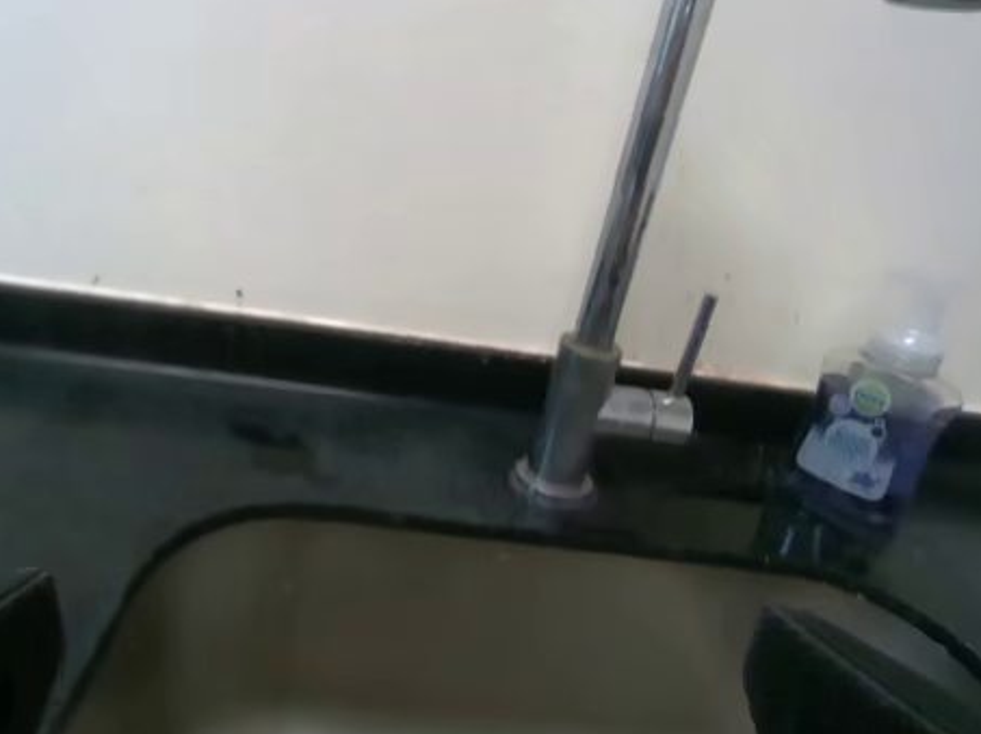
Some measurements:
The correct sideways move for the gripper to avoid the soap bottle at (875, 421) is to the left.
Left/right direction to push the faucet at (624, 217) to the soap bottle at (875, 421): right.
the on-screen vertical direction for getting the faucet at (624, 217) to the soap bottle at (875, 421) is down
